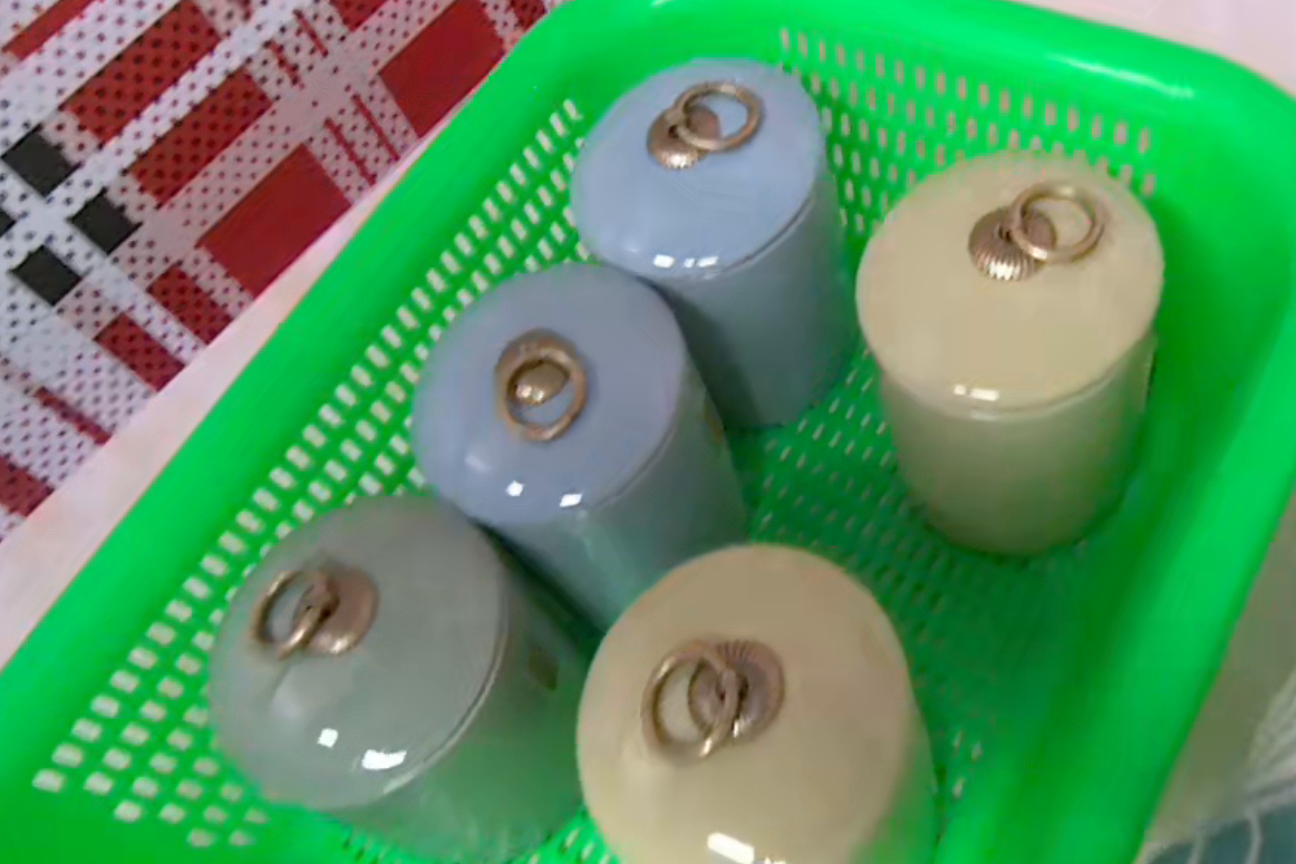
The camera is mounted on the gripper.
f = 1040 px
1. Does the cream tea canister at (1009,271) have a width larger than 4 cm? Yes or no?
Yes.
